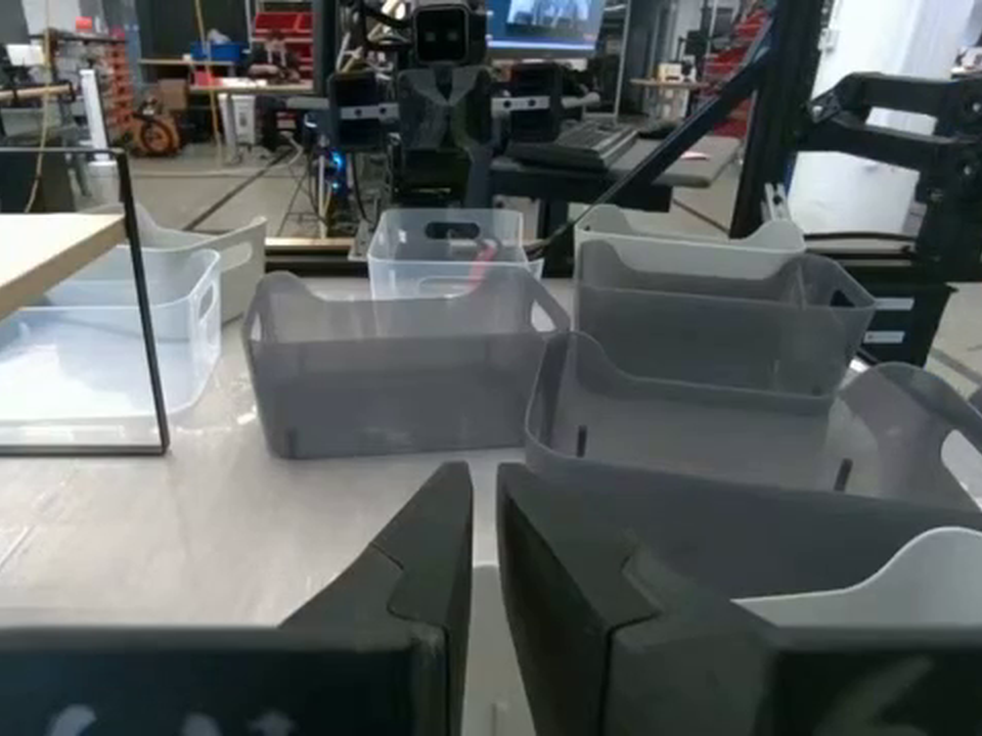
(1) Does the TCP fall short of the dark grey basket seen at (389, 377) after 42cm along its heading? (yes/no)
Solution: no
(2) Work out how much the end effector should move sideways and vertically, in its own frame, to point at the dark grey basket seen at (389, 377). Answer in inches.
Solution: left 1.4in, down 3.8in
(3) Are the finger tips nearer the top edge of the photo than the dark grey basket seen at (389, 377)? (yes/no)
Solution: no
